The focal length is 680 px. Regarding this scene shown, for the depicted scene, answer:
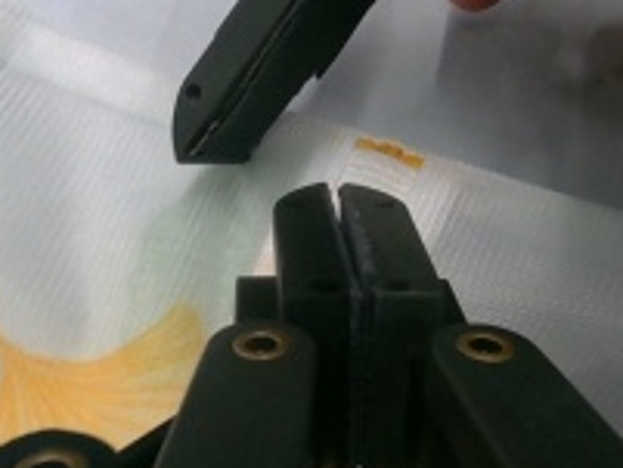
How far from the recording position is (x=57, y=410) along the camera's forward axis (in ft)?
0.336

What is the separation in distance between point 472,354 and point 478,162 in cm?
8.1

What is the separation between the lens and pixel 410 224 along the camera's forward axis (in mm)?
88

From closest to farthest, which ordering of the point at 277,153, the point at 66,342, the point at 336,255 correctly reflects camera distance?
the point at 336,255 < the point at 66,342 < the point at 277,153

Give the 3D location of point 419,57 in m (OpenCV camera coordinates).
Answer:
(0.024, -0.039, 0.152)

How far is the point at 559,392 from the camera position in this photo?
0.062 meters

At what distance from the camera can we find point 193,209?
12.4 centimetres

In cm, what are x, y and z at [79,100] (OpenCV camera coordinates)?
(-4.5, -2.6, 13.0)

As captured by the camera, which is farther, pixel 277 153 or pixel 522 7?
pixel 522 7

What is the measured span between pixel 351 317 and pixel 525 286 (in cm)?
6.5

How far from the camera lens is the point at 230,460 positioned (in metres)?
0.054

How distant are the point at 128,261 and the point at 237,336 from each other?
53 millimetres

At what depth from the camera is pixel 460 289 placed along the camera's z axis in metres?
0.125

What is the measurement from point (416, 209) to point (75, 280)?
64mm

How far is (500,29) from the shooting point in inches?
6.30

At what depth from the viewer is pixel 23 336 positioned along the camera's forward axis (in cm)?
10.7

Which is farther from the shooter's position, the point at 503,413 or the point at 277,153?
the point at 277,153

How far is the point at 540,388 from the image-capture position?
62 millimetres

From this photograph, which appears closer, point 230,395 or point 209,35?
point 230,395

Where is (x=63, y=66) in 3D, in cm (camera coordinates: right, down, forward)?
(-4.9, -3.3, 13.3)

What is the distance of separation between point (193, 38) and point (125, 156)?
3.3cm

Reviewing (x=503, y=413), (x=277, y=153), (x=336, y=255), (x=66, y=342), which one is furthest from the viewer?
(x=277, y=153)
